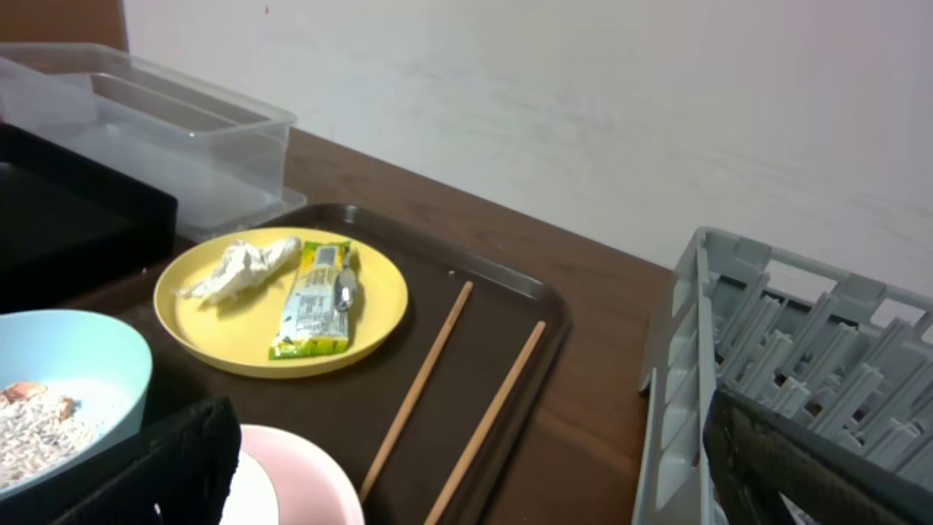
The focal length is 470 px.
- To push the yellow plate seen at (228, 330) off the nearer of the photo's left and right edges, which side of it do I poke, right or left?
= right
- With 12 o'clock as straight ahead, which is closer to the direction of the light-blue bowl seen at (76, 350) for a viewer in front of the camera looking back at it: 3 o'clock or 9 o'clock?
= 3 o'clock
